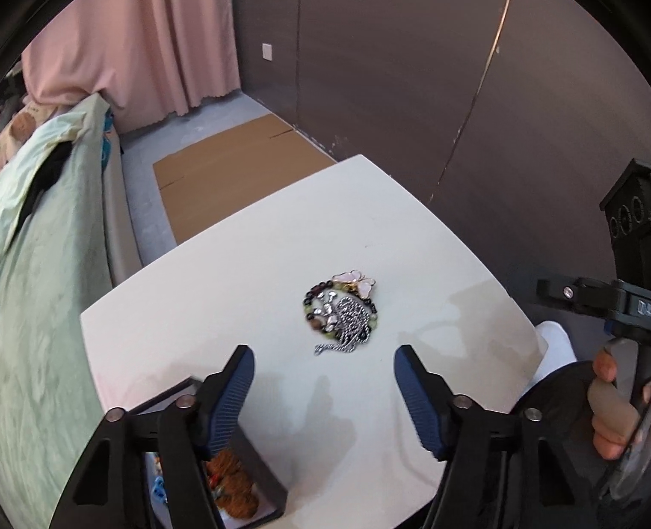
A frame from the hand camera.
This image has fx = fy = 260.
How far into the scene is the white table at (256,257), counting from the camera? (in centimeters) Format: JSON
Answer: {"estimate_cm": 26.8}
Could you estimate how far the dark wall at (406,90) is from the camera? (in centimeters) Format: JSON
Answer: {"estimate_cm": 57.0}
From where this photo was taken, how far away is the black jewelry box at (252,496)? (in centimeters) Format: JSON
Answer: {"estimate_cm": 11.3}
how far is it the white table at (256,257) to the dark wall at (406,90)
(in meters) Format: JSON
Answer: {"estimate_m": 0.622}
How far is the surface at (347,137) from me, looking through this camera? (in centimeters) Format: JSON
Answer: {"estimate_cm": 89.0}
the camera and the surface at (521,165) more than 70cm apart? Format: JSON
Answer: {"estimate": false}
